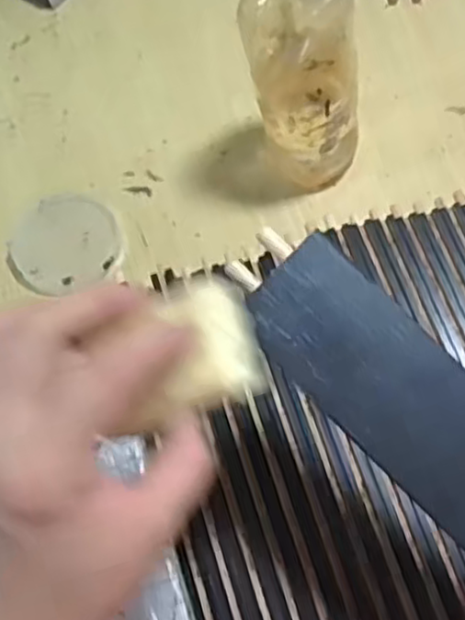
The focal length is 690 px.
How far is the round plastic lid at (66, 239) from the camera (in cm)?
53.3
